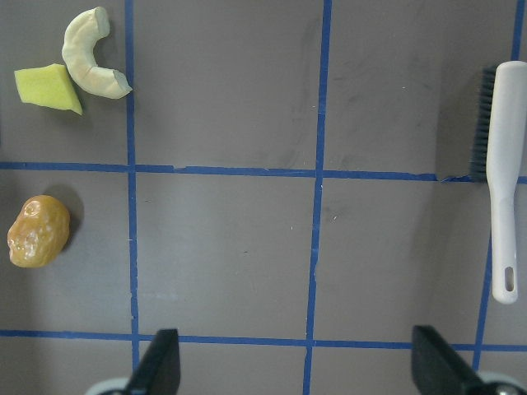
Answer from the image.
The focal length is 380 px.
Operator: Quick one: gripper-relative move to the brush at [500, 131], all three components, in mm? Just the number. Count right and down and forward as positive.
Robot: (253, -106, 288)
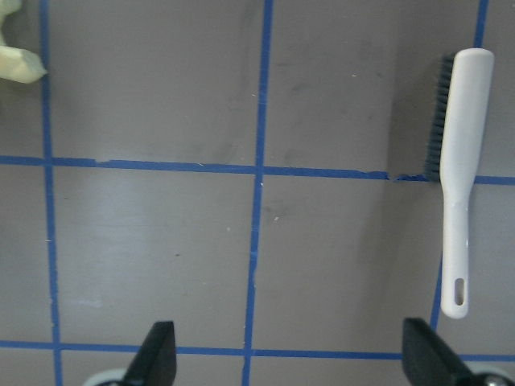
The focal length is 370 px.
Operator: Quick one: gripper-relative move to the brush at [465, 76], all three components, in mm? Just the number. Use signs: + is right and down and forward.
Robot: (193, -153, 231)
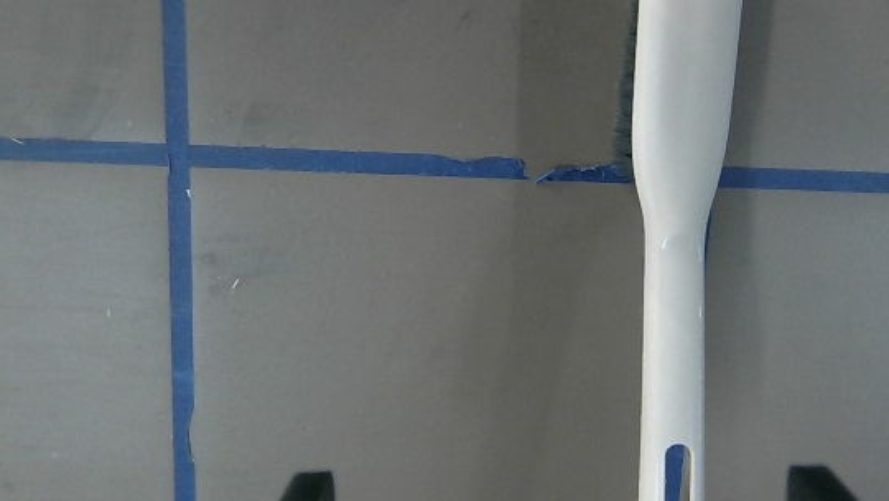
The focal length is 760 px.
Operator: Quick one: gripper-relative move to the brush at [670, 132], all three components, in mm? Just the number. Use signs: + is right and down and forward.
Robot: (52, -75, 140)
